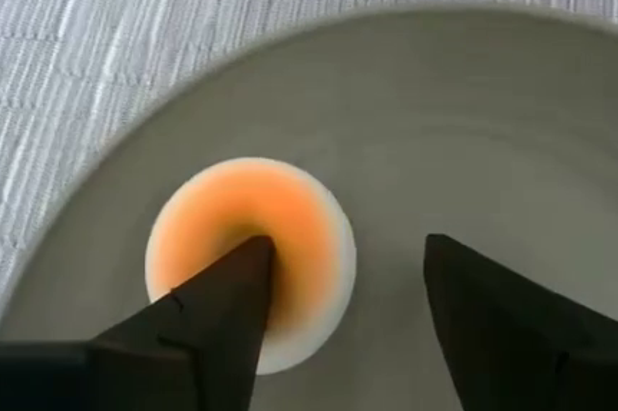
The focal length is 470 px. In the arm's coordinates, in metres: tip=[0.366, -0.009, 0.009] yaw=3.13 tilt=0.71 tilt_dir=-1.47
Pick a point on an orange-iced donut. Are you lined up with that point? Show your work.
Orange-iced donut: at (253, 196)
Going straight down, the gripper lands at: (351, 259)
Offset right in the picture ≈ -0.022 m
Offset up in the picture ≈ 0.012 m
Picture right, in the arm's axes = (cos(yaw), sin(yaw)) = (cos(3.13), sin(3.13)) = (-1.000, 0.012)
Picture up, in the arm's axes = (-sin(yaw), cos(yaw)) = (-0.012, -1.000)
Move = offset right × picture right + offset up × picture up = -0.022 × (-1.000, 0.012) + 0.012 × (-0.012, -1.000) = (0.022, -0.012) m
New position = tip + move = (0.366, -0.009) + (0.022, -0.012) = (0.388, -0.021) m
Length of the move = √(0.022² + (-0.012)²) = 0.025 m
Lined up (within 0.02 m)? 0.025 ≥ 0.02, so no
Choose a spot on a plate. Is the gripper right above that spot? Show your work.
Plate: at (501, 128)
Going straight down, the gripper lands at: (351, 259)
Offset right in the picture ≈ 0.039 m
Offset up in the picture ≈ 0.032 m
Picture right, in the arm's axes = (cos(yaw), sin(yaw)) = (cos(3.13), sin(3.13)) = (-1.000, 0.012)
Picture up, in the arm's axes = (-sin(yaw), cos(yaw)) = (-0.012, -1.000)
Move = offset right × picture right + offset up × picture up = 0.039 × (-1.000, 0.012) + 0.032 × (-0.012, -1.000) = (-0.039, -0.032) m
New position = tip + move = (0.366, -0.009) + (-0.039, -0.032) = (0.327, -0.041) m
Length of the move = √((-0.039)² + (-0.032)²) = 0.050 m
Lined up (within 0.02 m)? 0.050 ≥ 0.02, so no
